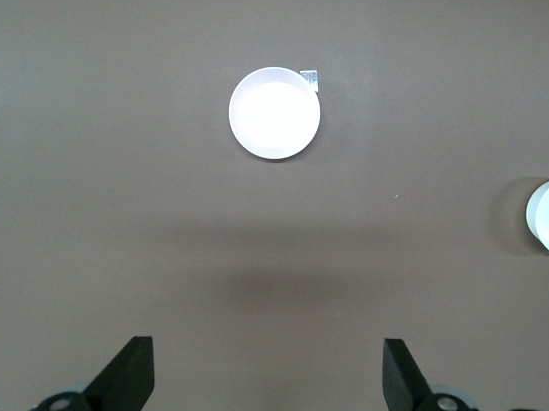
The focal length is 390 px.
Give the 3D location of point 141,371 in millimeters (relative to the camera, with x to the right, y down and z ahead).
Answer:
(-47, 60, 142)

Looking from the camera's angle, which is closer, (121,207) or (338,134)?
(338,134)

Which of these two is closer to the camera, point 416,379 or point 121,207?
point 416,379

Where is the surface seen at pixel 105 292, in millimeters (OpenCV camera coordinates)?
(-257, 133, 606)

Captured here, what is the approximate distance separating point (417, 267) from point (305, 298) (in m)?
0.175

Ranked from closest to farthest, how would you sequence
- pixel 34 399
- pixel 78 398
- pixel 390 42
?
pixel 78 398 → pixel 390 42 → pixel 34 399

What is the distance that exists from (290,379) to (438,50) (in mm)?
535

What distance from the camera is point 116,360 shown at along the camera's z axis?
0.133m

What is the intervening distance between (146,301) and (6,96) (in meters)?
0.356

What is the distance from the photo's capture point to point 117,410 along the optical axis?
12.3cm

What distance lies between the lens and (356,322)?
0.590 meters

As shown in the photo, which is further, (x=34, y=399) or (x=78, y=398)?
(x=34, y=399)

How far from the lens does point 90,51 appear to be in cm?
54.4

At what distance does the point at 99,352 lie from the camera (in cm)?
62.3

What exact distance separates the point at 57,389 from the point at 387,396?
67.0cm

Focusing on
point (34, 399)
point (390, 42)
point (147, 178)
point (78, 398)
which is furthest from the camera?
point (34, 399)

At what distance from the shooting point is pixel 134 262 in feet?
1.952

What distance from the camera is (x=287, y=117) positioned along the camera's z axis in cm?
54.4

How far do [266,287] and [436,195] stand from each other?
285 mm

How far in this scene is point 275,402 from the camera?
2.035 feet

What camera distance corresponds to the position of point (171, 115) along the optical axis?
553mm

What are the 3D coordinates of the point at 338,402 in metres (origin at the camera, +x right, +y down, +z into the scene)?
(0.101, 0.313, 0.613)

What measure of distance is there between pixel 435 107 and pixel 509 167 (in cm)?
14.0
